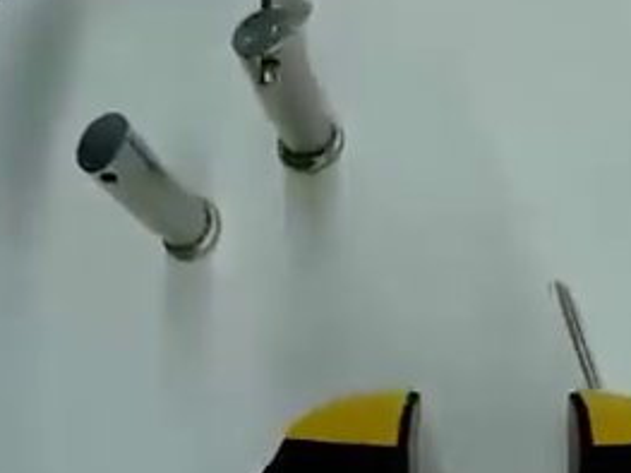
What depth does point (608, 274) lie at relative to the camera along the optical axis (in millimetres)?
150

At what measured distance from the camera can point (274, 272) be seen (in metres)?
0.180

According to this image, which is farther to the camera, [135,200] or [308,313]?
[308,313]

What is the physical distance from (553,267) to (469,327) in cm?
3.5

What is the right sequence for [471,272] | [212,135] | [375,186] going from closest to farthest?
[471,272] → [375,186] → [212,135]

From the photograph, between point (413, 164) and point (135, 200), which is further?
point (413, 164)

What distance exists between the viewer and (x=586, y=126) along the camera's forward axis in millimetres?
171

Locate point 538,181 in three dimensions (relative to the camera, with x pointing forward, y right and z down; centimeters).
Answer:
(16.8, 7.9, -1.9)

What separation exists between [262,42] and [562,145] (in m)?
0.115

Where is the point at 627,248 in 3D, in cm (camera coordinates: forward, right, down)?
(15.1, 10.5, 0.7)

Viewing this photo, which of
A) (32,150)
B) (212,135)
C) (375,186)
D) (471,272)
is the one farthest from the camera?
(32,150)

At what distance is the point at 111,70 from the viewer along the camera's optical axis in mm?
244

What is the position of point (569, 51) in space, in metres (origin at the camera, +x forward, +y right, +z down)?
(0.184, 0.105, -0.078)

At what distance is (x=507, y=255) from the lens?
16.2 cm

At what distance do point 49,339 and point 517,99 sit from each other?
0.721ft

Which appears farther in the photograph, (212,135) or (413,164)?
(212,135)

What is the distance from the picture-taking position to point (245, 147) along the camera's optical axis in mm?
203

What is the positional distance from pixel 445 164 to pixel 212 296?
0.098 m

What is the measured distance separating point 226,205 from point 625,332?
150 millimetres

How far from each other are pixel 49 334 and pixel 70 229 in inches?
1.85

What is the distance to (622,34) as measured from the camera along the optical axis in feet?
0.594

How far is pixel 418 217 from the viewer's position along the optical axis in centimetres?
17.5

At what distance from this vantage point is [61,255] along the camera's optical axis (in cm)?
20.8
